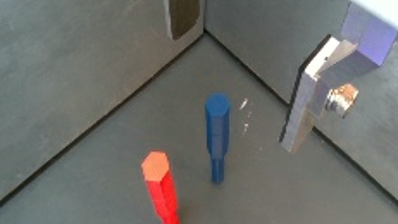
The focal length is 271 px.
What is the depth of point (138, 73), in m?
0.382
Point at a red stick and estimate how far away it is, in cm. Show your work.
Pixel: (162, 192)
Edge pixels: (150, 196), (175, 190)
Span in pixels = √((175 - 150)² + (196 - 190)²) = 26 px
Real span ≈ 2.2 cm
Distance from the camera = focal length · real span / span in pixels = 271 · 2.2 / 26 = 22.9 cm
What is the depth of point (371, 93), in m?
0.316
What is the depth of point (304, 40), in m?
0.350
